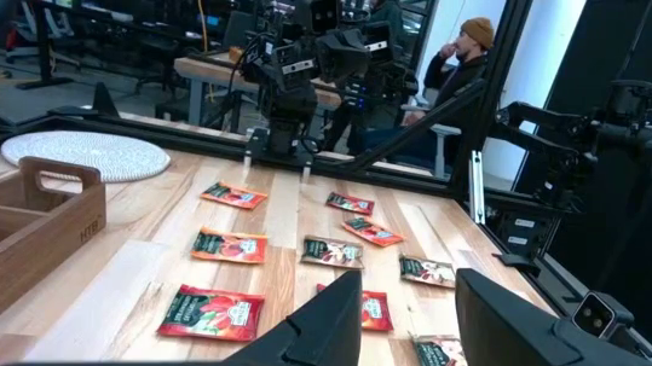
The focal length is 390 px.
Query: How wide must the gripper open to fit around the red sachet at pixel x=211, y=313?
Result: Just about 7.4 centimeters.
